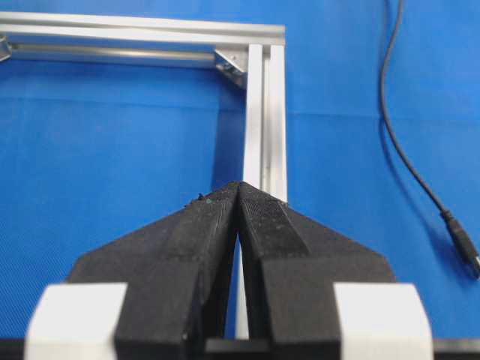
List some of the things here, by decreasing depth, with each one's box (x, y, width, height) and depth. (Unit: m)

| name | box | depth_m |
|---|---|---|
| silver aluminum frame | [0, 12, 287, 326] | 0.409 |
| black cable | [380, 0, 100, 278] | 0.319 |

